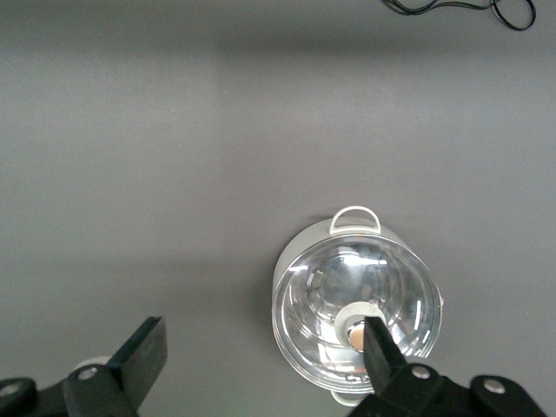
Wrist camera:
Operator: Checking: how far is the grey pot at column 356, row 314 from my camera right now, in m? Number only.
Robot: 0.430
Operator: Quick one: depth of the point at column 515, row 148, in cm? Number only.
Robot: 56.5
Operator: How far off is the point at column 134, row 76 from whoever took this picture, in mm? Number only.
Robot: 563
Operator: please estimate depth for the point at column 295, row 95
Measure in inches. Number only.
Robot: 22.1
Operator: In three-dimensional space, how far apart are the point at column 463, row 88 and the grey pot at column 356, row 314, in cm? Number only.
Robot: 41.2
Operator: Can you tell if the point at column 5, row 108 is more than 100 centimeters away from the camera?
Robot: No.
